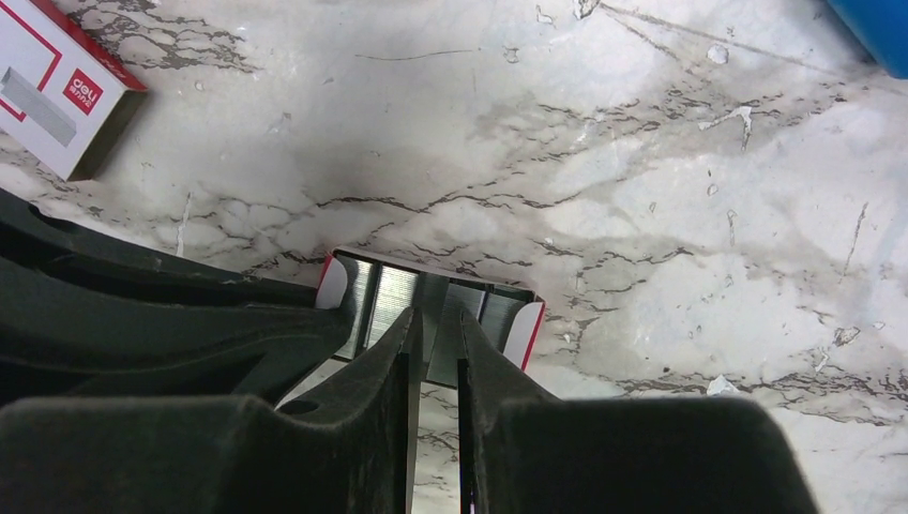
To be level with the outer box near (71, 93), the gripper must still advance 0.048m.
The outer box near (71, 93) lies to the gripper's left.
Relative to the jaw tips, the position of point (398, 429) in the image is lower.
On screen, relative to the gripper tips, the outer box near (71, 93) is higher.
